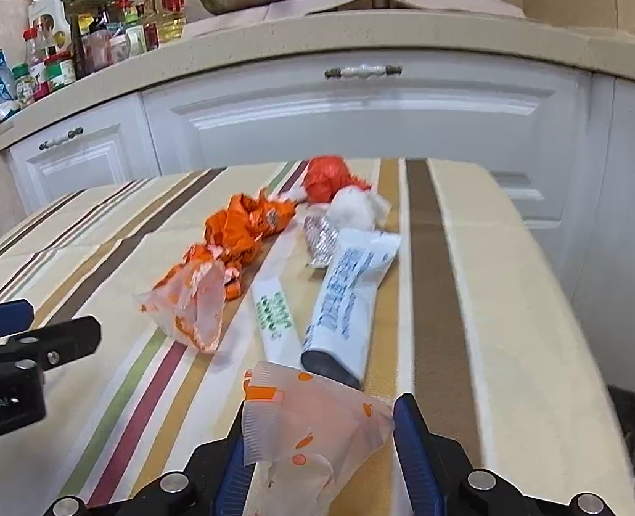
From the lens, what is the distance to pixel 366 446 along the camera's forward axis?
0.12m

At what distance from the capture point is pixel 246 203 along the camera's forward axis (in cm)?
30.7

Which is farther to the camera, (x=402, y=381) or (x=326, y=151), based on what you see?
(x=326, y=151)

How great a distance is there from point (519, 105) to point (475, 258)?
1.506 feet

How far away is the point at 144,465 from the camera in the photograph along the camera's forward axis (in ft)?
0.46

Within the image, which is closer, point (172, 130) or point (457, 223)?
point (457, 223)

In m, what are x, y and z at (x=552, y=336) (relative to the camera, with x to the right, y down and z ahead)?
(0.132, 0.040, 0.180)

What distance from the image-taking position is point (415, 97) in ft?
1.87

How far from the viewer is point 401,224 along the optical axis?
1.022 ft

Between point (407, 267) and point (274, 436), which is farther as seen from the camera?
point (407, 267)

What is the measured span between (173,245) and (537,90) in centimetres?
61.0

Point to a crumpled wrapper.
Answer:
(315, 439)

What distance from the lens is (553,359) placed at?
166mm

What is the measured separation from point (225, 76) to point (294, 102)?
12.5cm

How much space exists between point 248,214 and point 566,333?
0.24m

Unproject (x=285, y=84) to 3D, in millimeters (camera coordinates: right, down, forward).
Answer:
(-53, -286, 573)

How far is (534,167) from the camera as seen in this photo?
0.60m

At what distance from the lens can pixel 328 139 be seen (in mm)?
618
